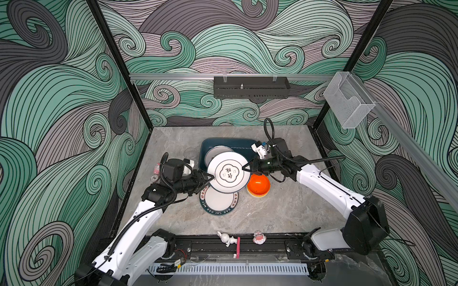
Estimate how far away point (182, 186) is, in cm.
62.5
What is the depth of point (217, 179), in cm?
78.2
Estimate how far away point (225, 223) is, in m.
0.826
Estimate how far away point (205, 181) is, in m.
0.671
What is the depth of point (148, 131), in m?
1.275
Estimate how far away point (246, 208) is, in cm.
87.2
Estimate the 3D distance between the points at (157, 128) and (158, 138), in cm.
10.1
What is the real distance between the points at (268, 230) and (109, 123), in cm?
92.2
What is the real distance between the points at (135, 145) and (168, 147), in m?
0.196
